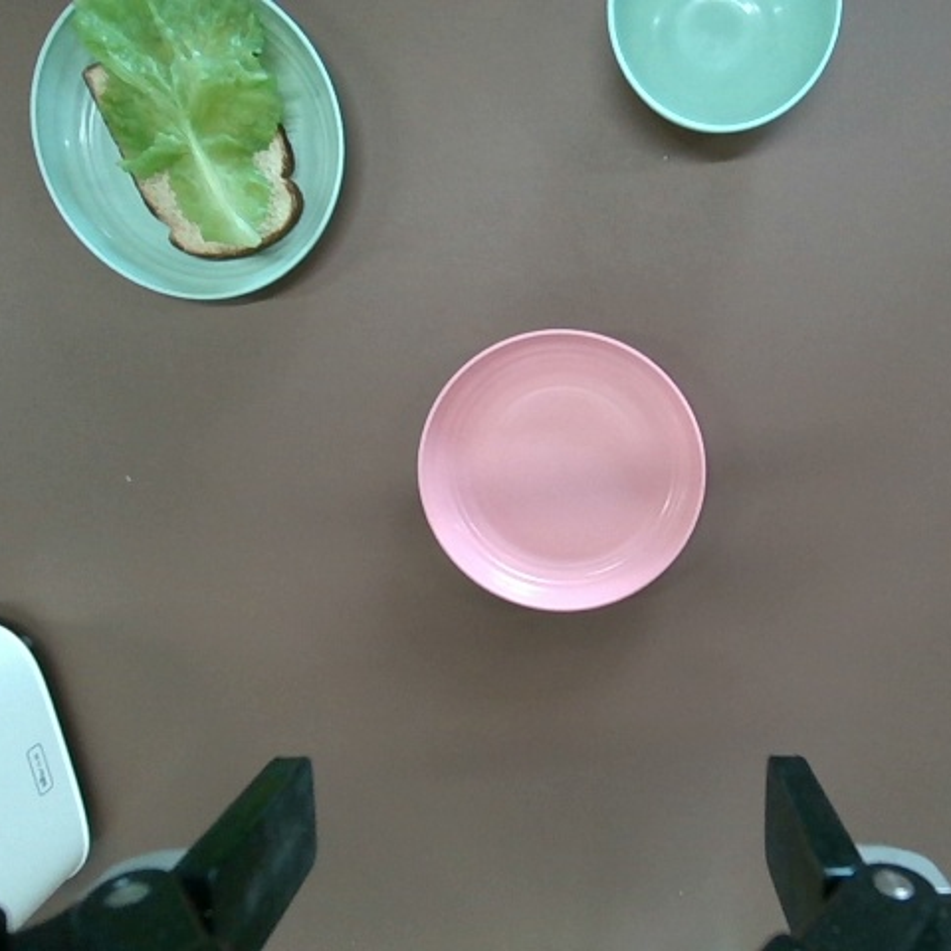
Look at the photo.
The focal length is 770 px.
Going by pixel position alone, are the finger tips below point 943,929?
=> No.
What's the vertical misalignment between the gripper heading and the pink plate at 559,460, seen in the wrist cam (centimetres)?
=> Jog 4.5 centimeters up.
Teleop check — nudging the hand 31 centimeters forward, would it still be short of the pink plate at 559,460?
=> yes
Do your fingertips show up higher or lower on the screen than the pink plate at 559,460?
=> The fingertips are lower in the 2D image.
